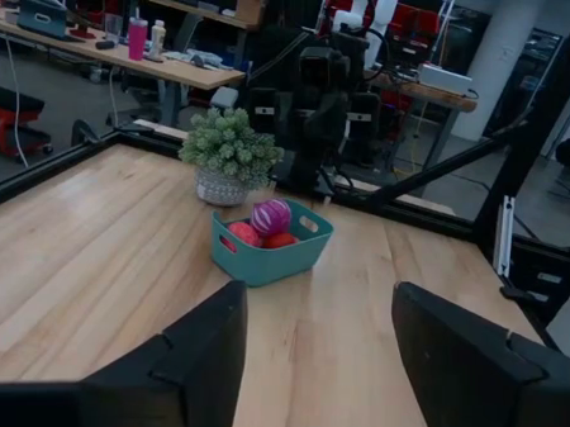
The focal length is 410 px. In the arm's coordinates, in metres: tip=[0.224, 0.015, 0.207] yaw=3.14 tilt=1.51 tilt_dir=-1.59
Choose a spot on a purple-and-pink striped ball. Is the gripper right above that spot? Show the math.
Purple-and-pink striped ball: at (270, 217)
Where the gripper would land: below the picture
Error right in the picture ≈ 0.009 m
Error up in the picture ≈ 0.390 m
Picture right, in the arm's axes = (cos(yaw), sin(yaw)) = (cos(3.14), sin(3.14)) = (-1.000, 0.002)
Picture up, in the arm's axes = (-sin(yaw), cos(yaw)) = (-0.002, -1.000)
Move = error right × picture right + error up × picture up = 0.009 × (-1.000, 0.002) + 0.390 × (-0.002, -1.000) = (-0.010, -0.390) m
Target = tip + move = (0.224, 0.015) + (-0.010, -0.390) = (0.214, -0.375) m
Length of the move = √((-0.010)² + (-0.390)²) = 0.390 m
Lined up (within 0.02 m)? 0.390 ≥ 0.02, so no
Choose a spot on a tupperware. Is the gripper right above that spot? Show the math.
Tupperware: at (259, 264)
Where the gripper would land: below the picture
Error right in the picture ≈ 0.007 m
Error up in the picture ≈ 0.330 m
Picture right, in the arm's axes = (cos(yaw), sin(yaw)) = (cos(3.14), sin(3.14)) = (-1.000, 0.002)
Picture up, in the arm's axes = (-sin(yaw), cos(yaw)) = (-0.002, -1.000)
Move = error right × picture right + error up × picture up = 0.007 × (-1.000, 0.002) + 0.330 × (-0.002, -1.000) = (-0.008, -0.330) m
Target = tip + move = (0.224, 0.015) + (-0.008, -0.330) = (0.216, -0.315) m
Length of the move = √((-0.008)² + (-0.330)²) = 0.330 m
Lined up (within 0.02 m)? 0.330 ≥ 0.02, so no
